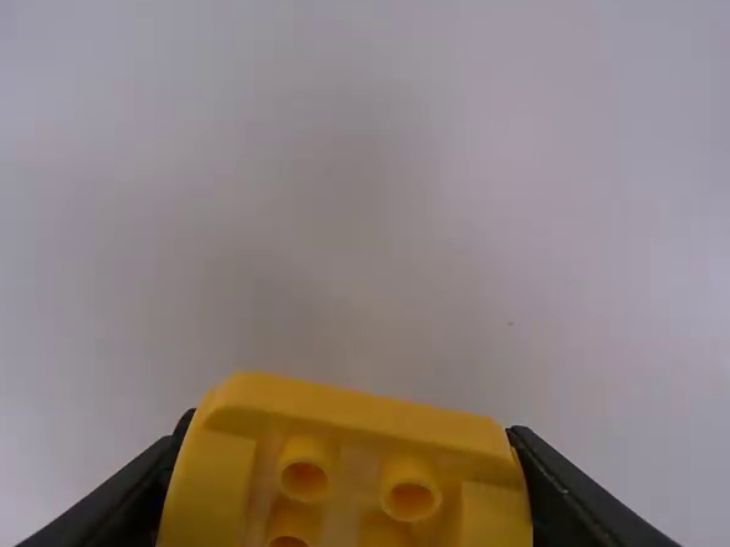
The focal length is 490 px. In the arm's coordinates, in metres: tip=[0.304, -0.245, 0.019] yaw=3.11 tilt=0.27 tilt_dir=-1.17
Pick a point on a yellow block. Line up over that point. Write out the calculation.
Yellow block: at (351, 408)
Where the gripper would land: (345, 458)
Gap right in the image: about 0.002 m
Gap up in the image: about 0.016 m
Image right, in the arm's axes = (cos(yaw), sin(yaw)) = (cos(3.11), sin(3.11)) = (-1.000, 0.032)
Image up, in the arm's axes = (-sin(yaw), cos(yaw)) = (-0.032, -1.000)
Move = gap right * image right + gap up * image up = 0.002 * (-1.000, 0.032) + 0.016 * (-0.032, -1.000) = (-0.003, -0.016) m
New position = tip + move = (0.304, -0.245) + (-0.003, -0.016) = (0.301, -0.261) m
Distance to move = sqrt((-0.003)^2 + (-0.016)^2) = 0.016 m
Already lined up (within 0.02 m)? 0.016 < 0.02, so yes
